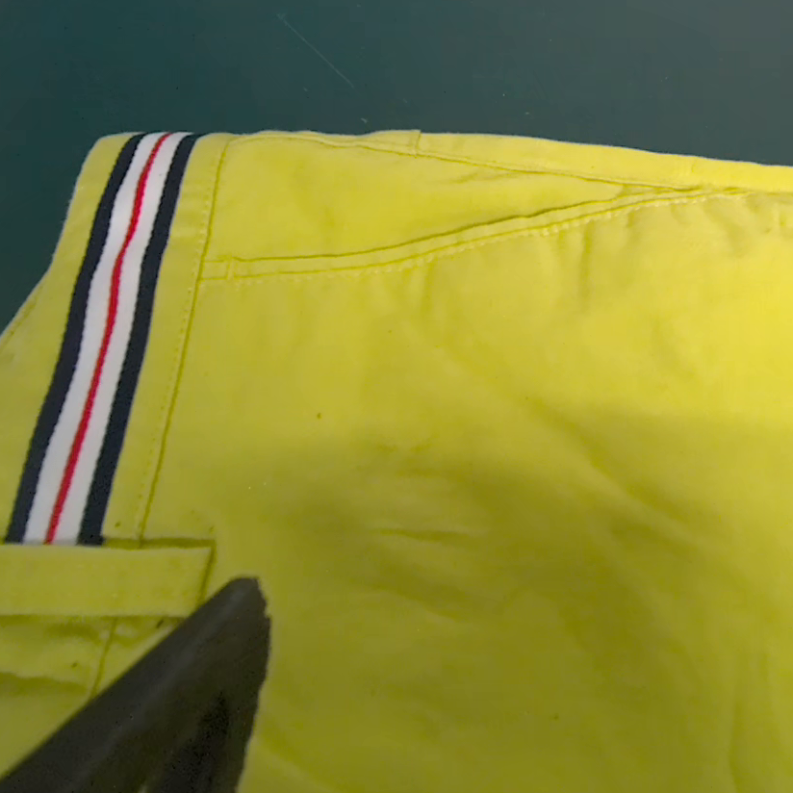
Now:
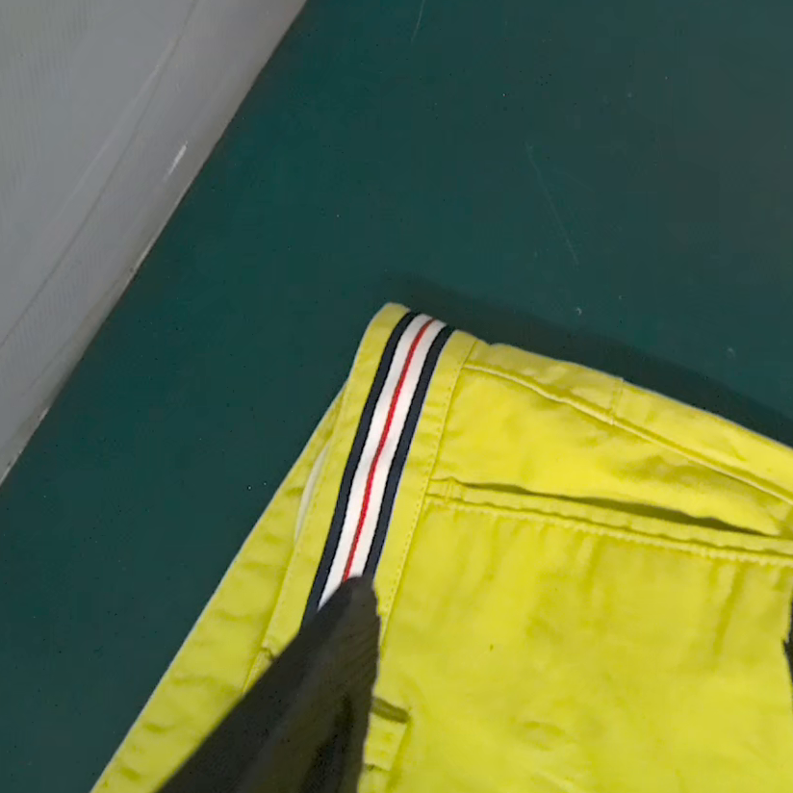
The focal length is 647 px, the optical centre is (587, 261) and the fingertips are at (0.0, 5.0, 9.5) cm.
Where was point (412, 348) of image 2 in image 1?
[156, 146]
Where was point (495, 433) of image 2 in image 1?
[278, 194]
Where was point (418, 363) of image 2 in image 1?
[166, 154]
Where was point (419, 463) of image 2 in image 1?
[184, 244]
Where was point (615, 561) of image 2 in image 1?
[452, 271]
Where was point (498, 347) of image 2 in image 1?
[265, 133]
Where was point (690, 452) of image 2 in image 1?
[506, 165]
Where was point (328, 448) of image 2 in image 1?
[47, 290]
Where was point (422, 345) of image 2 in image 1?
[169, 143]
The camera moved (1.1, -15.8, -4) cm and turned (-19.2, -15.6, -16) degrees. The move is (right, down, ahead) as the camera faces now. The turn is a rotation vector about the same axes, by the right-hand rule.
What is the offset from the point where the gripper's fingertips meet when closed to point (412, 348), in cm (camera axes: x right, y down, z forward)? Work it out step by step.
Same point in image 1: (156, 146)
Lens distortion: small
Without the rotation = (156, 146) rotated by (19.2, 15.6, 16) degrees = (410, -166)
Shift in y = -166 - 348 = -514 px
Pixels from centre = -166 - 261 = -427 px
Depth = (focal length * move down - pixels from centre * move ahead) / shift = (647 * (-15.8) - (-427) * (-4)) / (-514) = (-10222.6 - 1708) / (-514) = -11930.6 / (-514) = 23.2 cm
Right of the camera ~ -6.3 cm
Down from the camera ~ 2.9 cm
From the fingertips = (right, down, depth) - fingertips = (-6.3, 2.9, 23.2) - (0.0, 5.0, 9.5) = (-6.3, -2.1, 13.7) cm
Between the fingers? no
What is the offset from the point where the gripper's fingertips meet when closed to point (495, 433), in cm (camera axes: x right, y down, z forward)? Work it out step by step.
Same point in image 1: (278, 194)
Lens distortion: small
Without the rotation = (278, 194) rotated by (19.2, 15.6, 16) degrees = (512, -88)
Shift in y = -88 - 433 = -521 px
Pixels from centre = -88 - 261 = -349 px
Depth = (focal length * move down - pixels from centre * move ahead) / shift = (647 * (-15.8) - (-349) * (-4)) / (-521) = (-10222.6 - 1396) / (-521) = -11618.6 / (-521) = 22.3 cm
Right of the camera ~ -3.2 cm
Down from the camera ~ 5.6 cm
From the fingertips = (right, down, depth) - fingertips = (-3.2, 5.6, 22.3) - (0.0, 5.0, 9.5) = (-3.2, 0.6, 12.8) cm
Between the fingers? no
